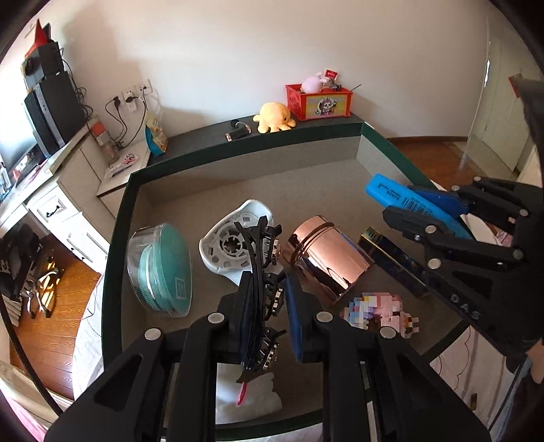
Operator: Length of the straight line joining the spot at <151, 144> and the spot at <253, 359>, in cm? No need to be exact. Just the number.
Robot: 110
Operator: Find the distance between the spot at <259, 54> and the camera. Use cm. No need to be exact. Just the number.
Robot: 86
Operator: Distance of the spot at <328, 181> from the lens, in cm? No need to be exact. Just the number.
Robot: 23
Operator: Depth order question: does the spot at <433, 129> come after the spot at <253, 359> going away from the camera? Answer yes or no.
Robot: yes
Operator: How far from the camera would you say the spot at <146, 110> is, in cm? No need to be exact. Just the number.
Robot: 88
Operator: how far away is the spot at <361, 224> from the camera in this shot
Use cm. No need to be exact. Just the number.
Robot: 19
